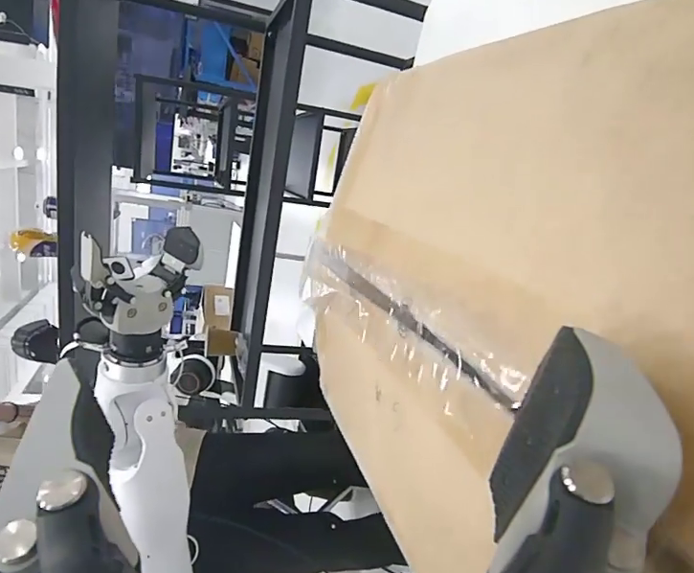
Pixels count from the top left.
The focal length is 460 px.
Point (477, 287) lies at roughly 0.167 meters from the camera.
Looking through the camera, point (286, 349) is about 1.199 meters away.
The estimated depth of point (68, 296) from the camera is 0.747 meters.
